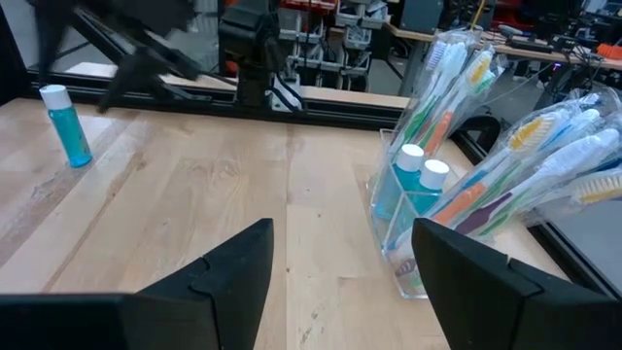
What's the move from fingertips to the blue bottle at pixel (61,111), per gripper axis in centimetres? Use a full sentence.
My fingers reach the blue bottle at pixel (61,111) once I move 28.0 cm left, 0.4 cm up and 24.0 cm forward.
